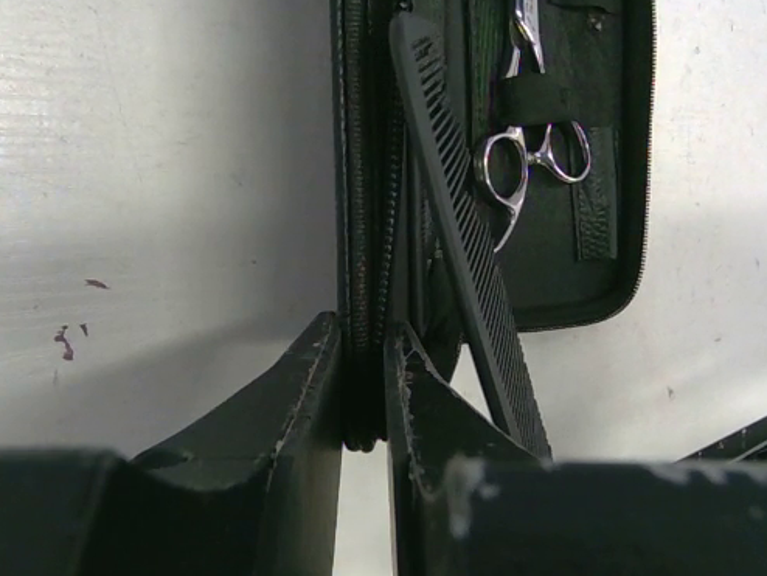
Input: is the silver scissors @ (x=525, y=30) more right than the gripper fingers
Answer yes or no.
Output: Yes.
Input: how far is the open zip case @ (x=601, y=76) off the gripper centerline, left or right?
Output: 8.9 cm to the right.
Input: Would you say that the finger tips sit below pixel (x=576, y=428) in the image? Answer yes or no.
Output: No.
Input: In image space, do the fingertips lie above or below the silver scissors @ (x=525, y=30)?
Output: Below.
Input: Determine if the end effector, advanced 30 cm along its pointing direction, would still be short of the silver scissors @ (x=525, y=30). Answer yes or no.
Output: No.
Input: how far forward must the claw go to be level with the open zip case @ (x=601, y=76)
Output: 14.3 cm.
